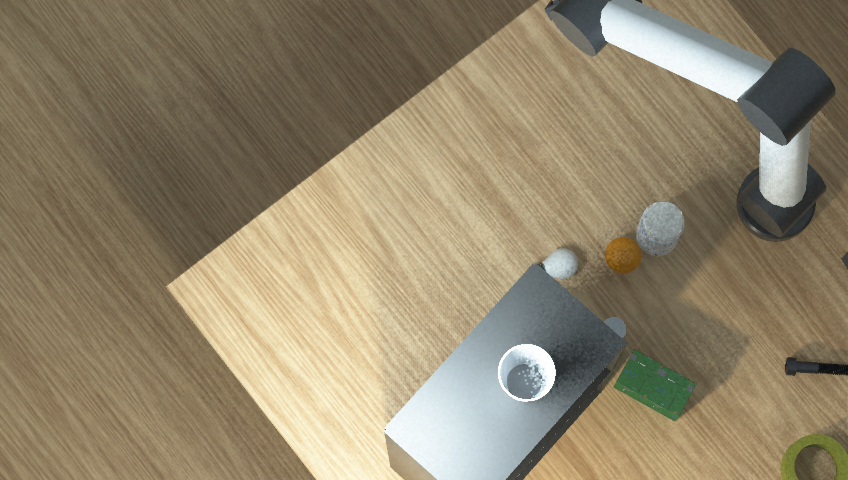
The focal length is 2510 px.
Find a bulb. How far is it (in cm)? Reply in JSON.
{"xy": [560, 264], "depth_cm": 418.6}
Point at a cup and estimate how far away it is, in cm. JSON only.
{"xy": [526, 372], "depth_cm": 367.4}
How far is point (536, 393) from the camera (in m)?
3.668
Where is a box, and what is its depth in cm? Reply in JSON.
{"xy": [655, 385], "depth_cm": 412.8}
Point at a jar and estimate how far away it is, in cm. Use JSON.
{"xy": [660, 228], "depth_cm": 411.1}
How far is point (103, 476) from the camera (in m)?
4.963
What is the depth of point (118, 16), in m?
5.140
